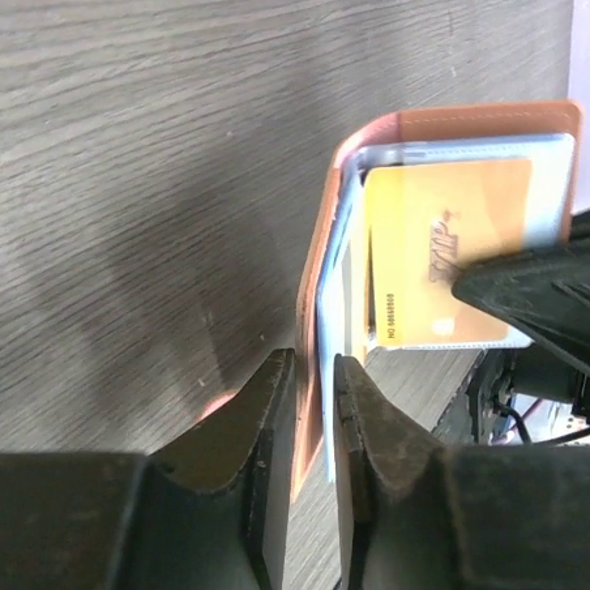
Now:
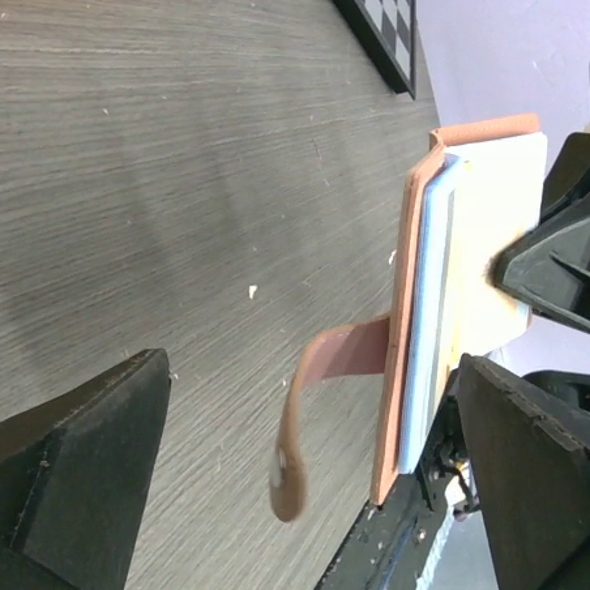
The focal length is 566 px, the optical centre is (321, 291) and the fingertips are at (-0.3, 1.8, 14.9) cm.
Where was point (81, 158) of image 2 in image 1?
[176, 34]
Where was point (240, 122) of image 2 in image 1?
out of view
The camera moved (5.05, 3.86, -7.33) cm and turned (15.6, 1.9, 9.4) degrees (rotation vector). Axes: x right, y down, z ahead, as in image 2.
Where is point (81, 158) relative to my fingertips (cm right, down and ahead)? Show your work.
Match in image 1: (176, 34)
Lens distortion: small
With the camera's turn undone = (176, 34) rotated by (-15.6, -1.9, -9.4) degrees = (142, 227)
Parallax in y = 227 - 158 = 69 px
Pixels from centre = 227 - 291 = -64 px
Depth = (focal length · move down - pixels from centre · move ahead) / parallax = (566 · 3.86 - (-64) · (-7.33)) / 69 = (2184.76 - 469.12) / 69 = 1715.64 / 69 = 24.9 cm
Right of the camera = (x - centre x) · depth / focal length = (81 - 321) · 24.9 / 566 = -10.6 cm
Down from the camera = (y - centre y) · depth / focal length = (158 - 291) · 24.9 / 566 = -5.9 cm
From the fingertips = (right, down, depth) - fingertips = (-10.6, -5.9, 24.9) - (-0.3, 1.8, 14.9) = (-10.3, -7.7, 10.0) cm
Would the fingertips close on that exact spot? no
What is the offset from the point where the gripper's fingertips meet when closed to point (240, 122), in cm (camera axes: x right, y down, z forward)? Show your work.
Match in image 1: out of view, so can't triangulate
Depth by eye ≈ 35.9 cm
Right of the camera = (x - centre x) · depth / focal length = (240 - 321) · 35.9 / 566 = -5.1 cm
Down from the camera = (y - centre y) · depth / focal length = (122 - 291) · 35.9 / 566 = -10.7 cm
From the fingertips = (right, down, depth) - fingertips = (-5.1, -10.7, 35.9) - (-0.3, 1.8, 14.9) = (-4.8, -12.5, 21.0) cm
Would the fingertips close on that exact spot? no
